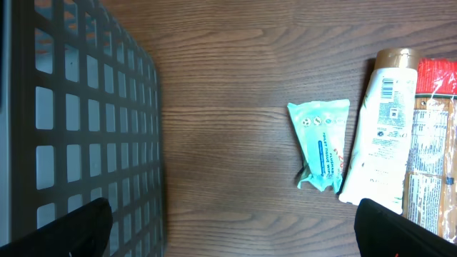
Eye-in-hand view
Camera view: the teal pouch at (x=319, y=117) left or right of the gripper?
right

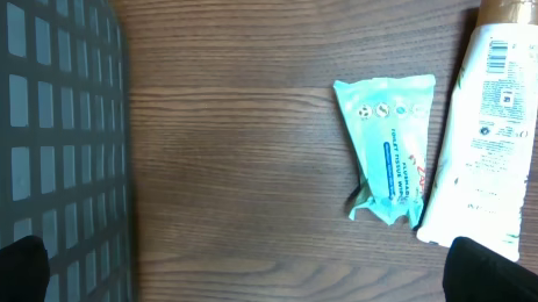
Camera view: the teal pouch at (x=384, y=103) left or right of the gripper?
right

